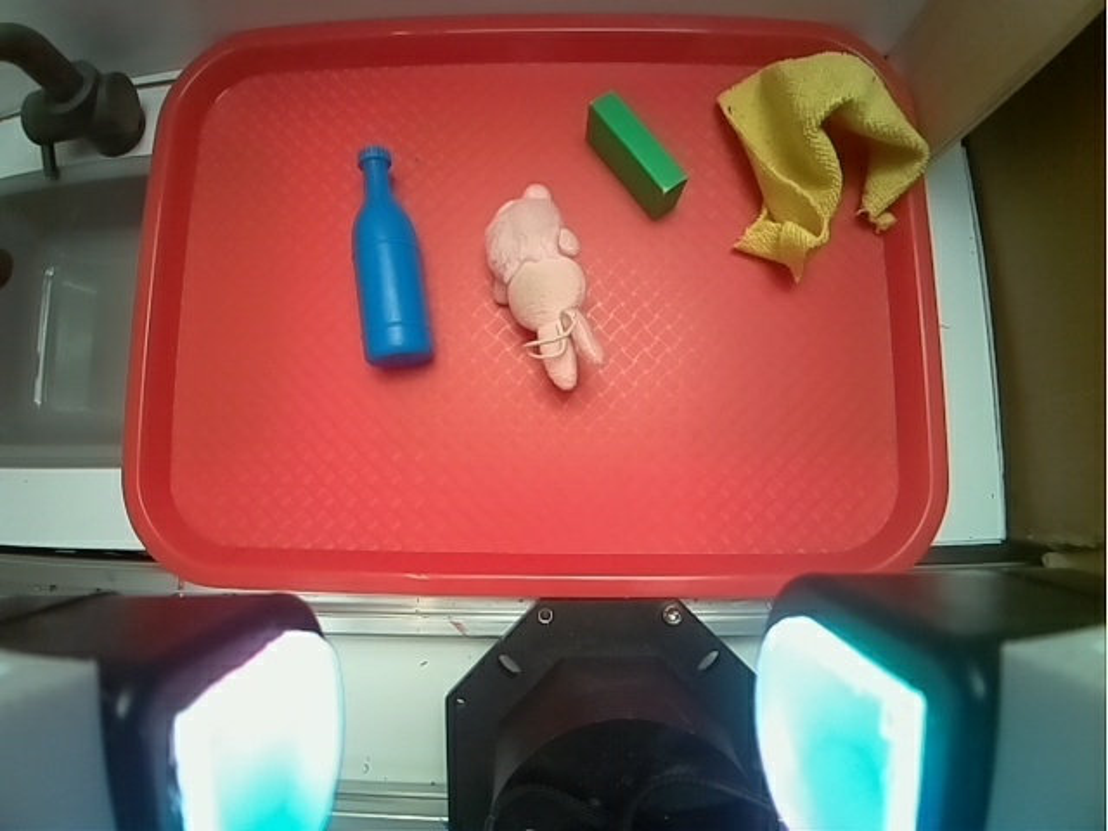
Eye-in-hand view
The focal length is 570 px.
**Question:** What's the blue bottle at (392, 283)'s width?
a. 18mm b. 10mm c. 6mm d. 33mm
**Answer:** d.

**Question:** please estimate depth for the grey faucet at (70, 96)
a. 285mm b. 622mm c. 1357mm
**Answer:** a.

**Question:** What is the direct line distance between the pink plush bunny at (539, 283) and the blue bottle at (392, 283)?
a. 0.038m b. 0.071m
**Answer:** b.

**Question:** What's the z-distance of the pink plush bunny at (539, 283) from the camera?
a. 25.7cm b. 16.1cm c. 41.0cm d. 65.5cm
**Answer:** a.

